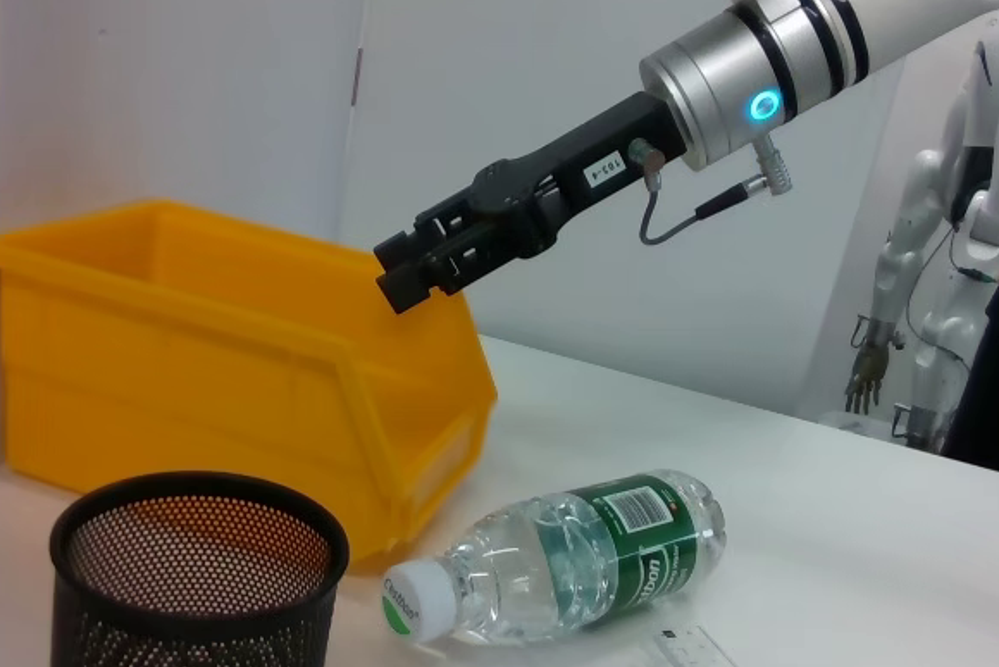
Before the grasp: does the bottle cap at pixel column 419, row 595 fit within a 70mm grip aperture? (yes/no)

yes

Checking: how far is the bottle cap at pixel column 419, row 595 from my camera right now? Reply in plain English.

By my estimate, the bottle cap at pixel column 419, row 595 is 405mm from the camera.

